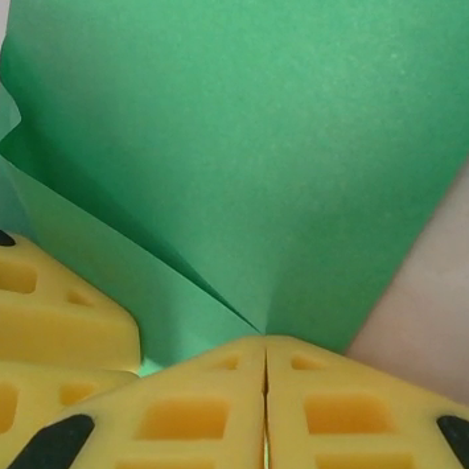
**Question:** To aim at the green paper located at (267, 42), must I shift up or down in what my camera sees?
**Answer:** up

